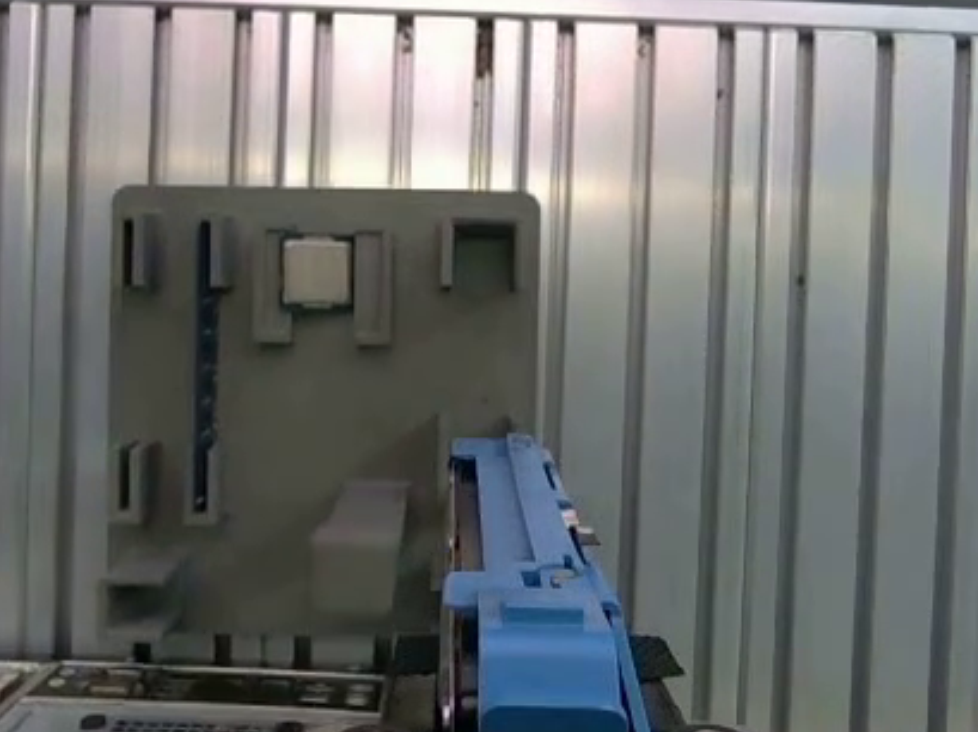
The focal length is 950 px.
### In the image, does the disk appear up or down from the small processor chip?
down

### Would a 7 cm gap between the fingers be too small for the small processor chip?
No

### relative to the disk, is the small processor chip left or right in the picture?
left

### depth check: moving the small processor chip to the disk, does it go closer to the camera or farther from it?
closer

